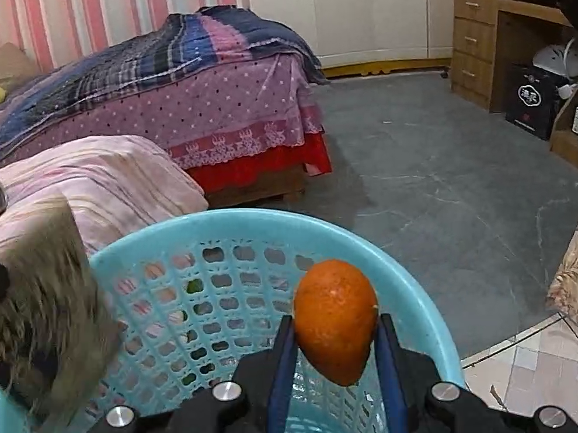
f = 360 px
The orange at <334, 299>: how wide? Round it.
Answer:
Around 3 cm
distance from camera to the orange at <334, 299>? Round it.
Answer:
Around 11 cm
